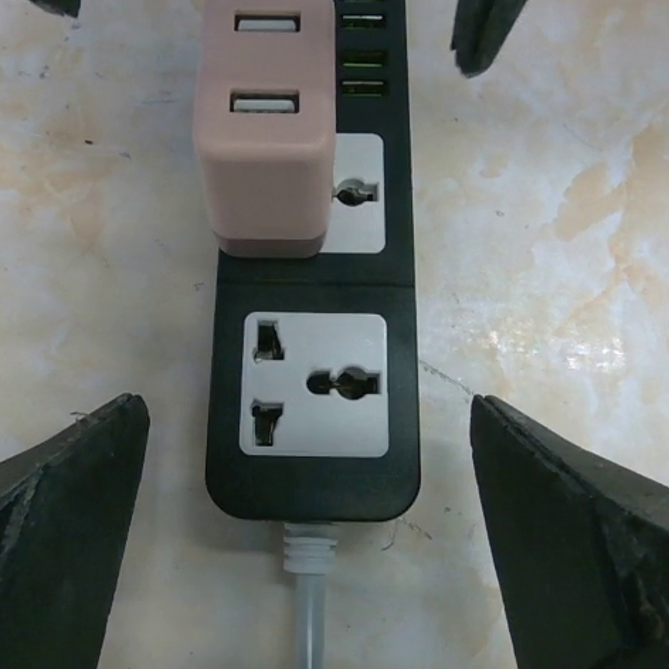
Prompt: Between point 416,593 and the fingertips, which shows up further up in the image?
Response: the fingertips

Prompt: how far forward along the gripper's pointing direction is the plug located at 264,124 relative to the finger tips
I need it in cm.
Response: approximately 1.6 centimeters

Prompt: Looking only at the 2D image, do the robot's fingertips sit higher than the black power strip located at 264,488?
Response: yes

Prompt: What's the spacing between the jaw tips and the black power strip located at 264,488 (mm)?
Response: approximately 22 millimeters

